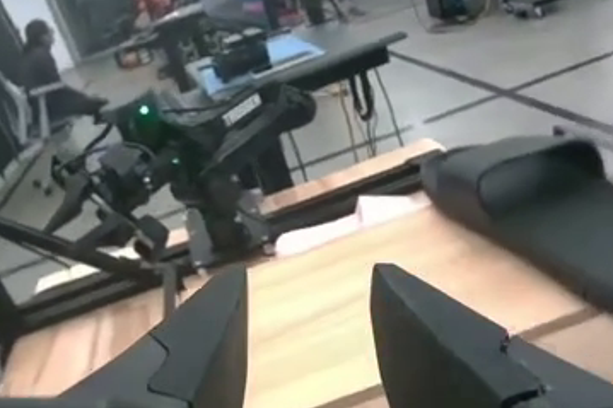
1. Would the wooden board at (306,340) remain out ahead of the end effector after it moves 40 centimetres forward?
no
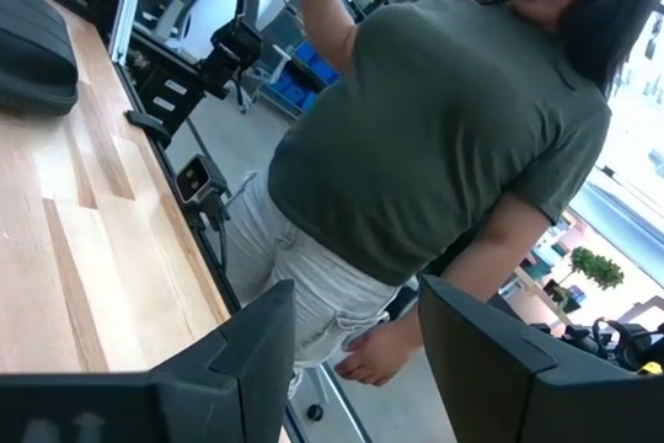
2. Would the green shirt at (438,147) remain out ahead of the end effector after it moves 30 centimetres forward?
yes
